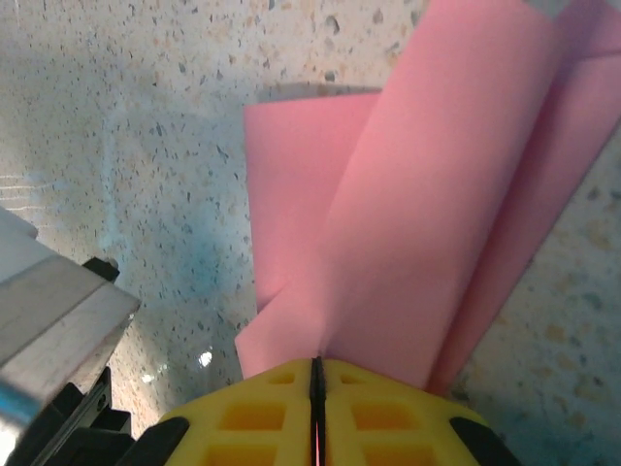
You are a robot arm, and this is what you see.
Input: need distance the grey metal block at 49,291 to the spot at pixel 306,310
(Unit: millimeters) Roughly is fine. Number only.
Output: 55
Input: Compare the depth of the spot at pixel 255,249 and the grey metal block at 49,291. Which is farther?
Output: spot at pixel 255,249
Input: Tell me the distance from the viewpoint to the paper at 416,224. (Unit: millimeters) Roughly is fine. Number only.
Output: 70
